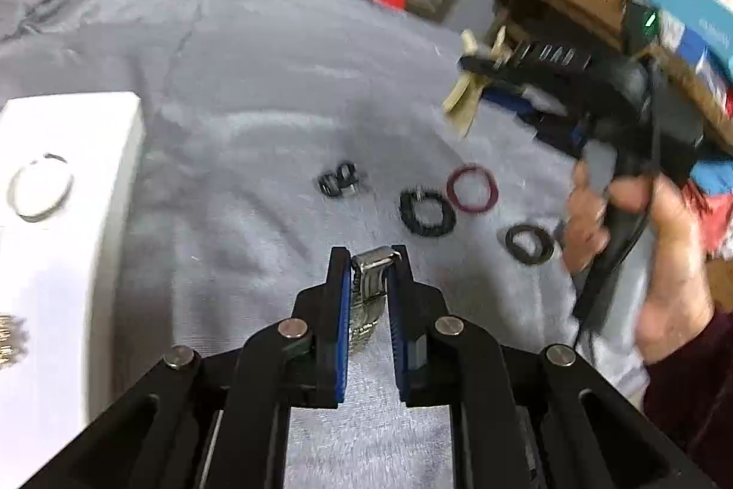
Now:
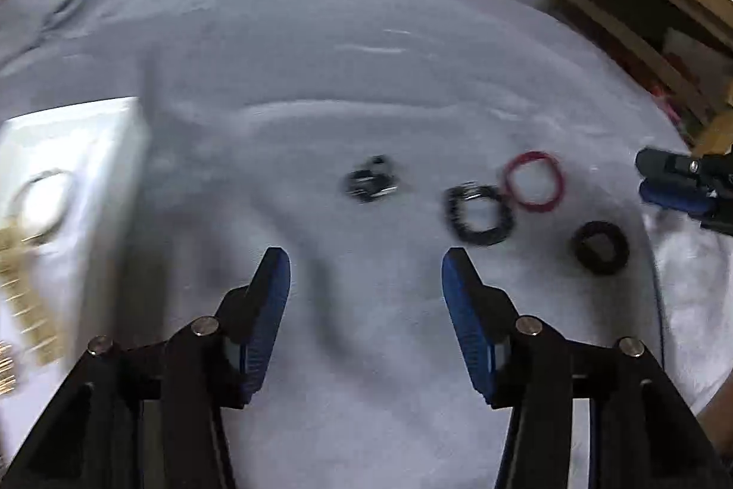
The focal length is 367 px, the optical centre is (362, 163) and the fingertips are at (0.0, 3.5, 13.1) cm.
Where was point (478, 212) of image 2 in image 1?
[426, 211]
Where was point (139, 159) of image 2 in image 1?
[137, 150]
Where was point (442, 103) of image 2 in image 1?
[396, 121]
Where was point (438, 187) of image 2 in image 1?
[393, 189]
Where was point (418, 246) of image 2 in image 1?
[378, 237]
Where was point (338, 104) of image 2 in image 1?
[307, 116]
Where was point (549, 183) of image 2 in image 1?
[485, 191]
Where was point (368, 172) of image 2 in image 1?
[336, 174]
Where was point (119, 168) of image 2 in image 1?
[126, 155]
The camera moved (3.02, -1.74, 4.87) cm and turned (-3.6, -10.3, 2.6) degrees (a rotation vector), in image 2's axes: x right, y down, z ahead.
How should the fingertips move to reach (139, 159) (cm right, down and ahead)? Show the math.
Match in image 1: (137, 150)
Lens distortion: noticeable, but triangulation still works here
Corrected for the turn = (137, 150) rotated by (3.6, 10.3, -2.6) degrees = (218, 137)
Shift in x = 218 - 139 = 79 px
Pixels from centre = 218 - 362 = -144 px
Depth = (focal length * move right - pixels from centre * move ahead) / shift = (367 * 3.02 - (-144) * 4.87) / 79 = (1108.34 - (-701.28)) / 79 = 1809.62 / 79 = 22.9 cm
Right of the camera ≈ -16.1 cm
Down from the camera ≈ -0.3 cm
Offset = (right, down, depth) - fingertips = (-16.1, -0.3, 22.9) - (0.0, 3.5, 13.1) = (-16.1, -3.8, 9.8) cm
Between the fingers? no
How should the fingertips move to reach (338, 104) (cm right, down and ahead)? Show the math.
Match in image 1: (307, 116)
Lens distortion: small
Corrected for the turn = (307, 116) rotated by (3.6, 10.3, -2.6) degrees = (371, 94)
Shift in x = 371 - 338 = 33 px
Pixels from centre = 371 - 362 = 9 px
Depth = (focal length * move right - pixels from centre * move ahead) / shift = (367 * 3.02 - 9 * 4.87) / 33 = (1108.34 - 43.83) / 33 = 1064.51 / 33 = 32.3 cm
Right of the camera = (x - centre x) * depth / focal length = (338 - 362) * 32.3 / 367 = -2.1 cm
Down from the camera = (y - centre y) * depth / focal length = (104 - 163) * 32.3 / 367 = -5.2 cm
Offset = (right, down, depth) - fingertips = (-2.1, -5.2, 32.3) - (0.0, 3.5, 13.1) = (-2.1, -8.7, 19.2) cm
Between the fingers? no
